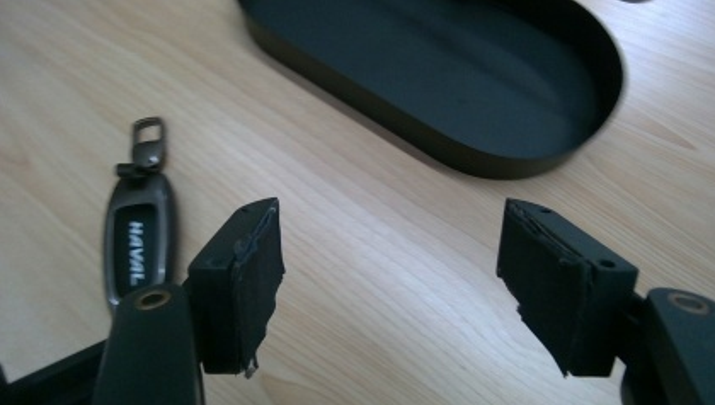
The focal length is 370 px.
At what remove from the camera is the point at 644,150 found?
0.248 meters

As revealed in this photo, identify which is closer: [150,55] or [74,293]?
[74,293]

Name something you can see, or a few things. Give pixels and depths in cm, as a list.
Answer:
- dark car key fob (140, 242): 20.5 cm

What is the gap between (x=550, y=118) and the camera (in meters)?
0.257

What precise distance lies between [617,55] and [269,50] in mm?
243

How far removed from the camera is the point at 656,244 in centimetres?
22.3

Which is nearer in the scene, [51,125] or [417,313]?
[417,313]

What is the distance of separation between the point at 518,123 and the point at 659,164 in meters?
0.095

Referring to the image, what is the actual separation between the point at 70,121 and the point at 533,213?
0.301m

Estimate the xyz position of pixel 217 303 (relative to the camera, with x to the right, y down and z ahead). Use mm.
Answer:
(-26, 19, 68)

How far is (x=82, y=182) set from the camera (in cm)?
23.8

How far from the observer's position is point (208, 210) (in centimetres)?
23.1

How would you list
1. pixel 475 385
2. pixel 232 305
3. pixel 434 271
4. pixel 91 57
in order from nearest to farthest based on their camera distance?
pixel 232 305, pixel 475 385, pixel 434 271, pixel 91 57

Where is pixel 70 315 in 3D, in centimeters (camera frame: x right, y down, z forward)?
(-16.1, 6.4, 20.6)

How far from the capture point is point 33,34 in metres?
0.288

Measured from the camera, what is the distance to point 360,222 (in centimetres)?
22.8

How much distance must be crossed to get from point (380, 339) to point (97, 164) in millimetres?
215

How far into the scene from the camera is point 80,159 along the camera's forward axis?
0.245m
